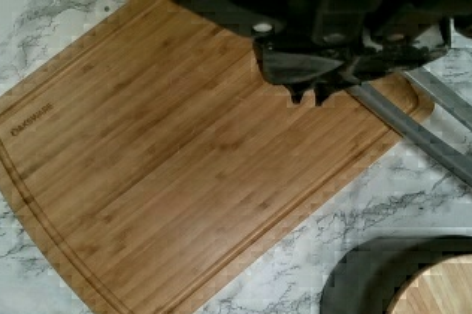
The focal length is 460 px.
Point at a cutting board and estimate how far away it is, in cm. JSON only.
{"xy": [188, 172], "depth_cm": 47.0}
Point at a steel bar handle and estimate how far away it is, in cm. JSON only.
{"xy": [442, 141], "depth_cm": 46.2}
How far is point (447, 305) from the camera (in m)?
0.320
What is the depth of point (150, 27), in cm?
49.5
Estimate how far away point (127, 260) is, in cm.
45.9
